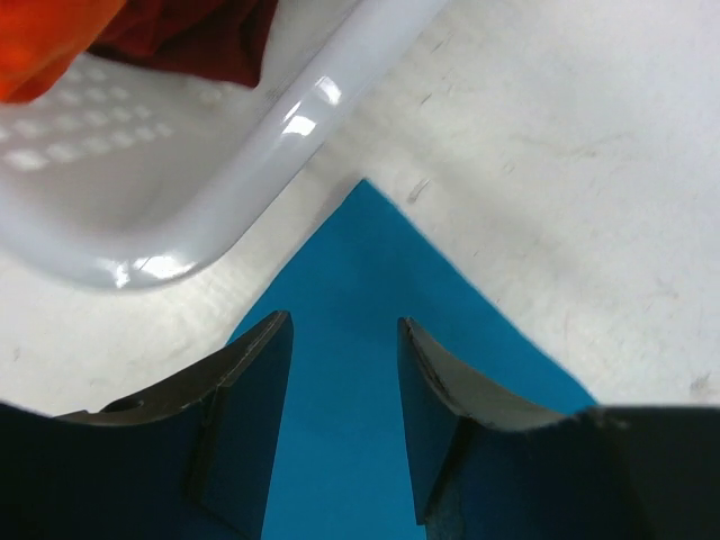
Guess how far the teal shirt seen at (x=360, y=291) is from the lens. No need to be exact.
22 centimetres
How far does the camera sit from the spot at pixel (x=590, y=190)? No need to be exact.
21 centimetres
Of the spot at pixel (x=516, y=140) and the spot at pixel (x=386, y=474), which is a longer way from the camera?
the spot at pixel (x=386, y=474)
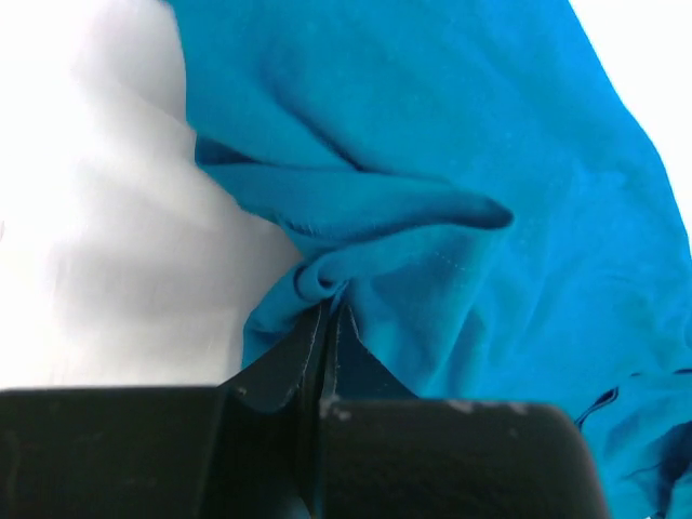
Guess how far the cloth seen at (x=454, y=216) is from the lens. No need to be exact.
17 centimetres
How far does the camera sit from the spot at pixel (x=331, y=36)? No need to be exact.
13 centimetres
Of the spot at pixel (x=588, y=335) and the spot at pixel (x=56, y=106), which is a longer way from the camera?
the spot at pixel (x=588, y=335)
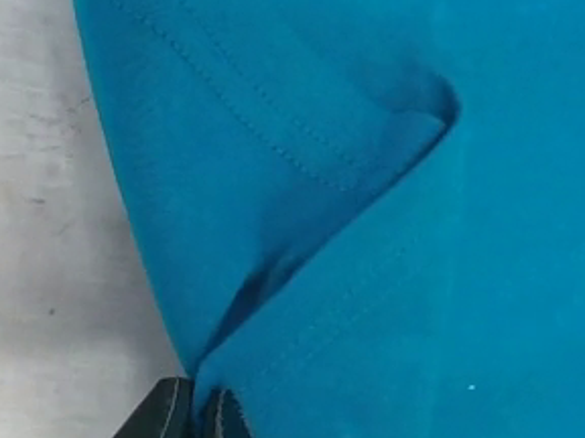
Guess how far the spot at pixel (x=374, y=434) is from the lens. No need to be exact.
20 centimetres
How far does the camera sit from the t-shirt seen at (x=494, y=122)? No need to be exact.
21 centimetres
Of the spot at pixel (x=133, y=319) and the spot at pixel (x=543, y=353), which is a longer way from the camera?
the spot at pixel (x=543, y=353)
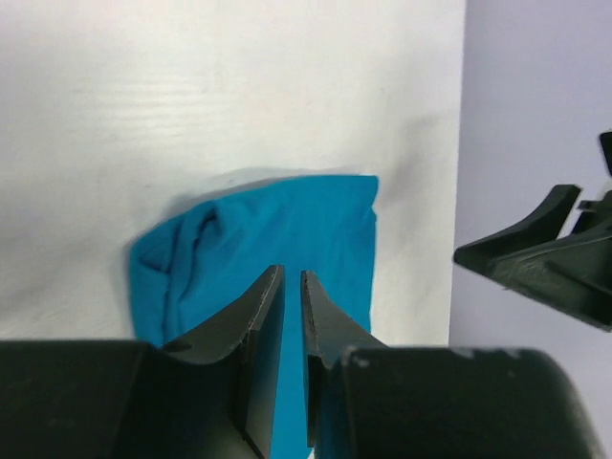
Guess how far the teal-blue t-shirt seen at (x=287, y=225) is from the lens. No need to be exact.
24 centimetres
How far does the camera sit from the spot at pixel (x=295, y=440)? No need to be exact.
30 centimetres
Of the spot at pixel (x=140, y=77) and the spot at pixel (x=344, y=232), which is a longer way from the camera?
the spot at pixel (x=344, y=232)
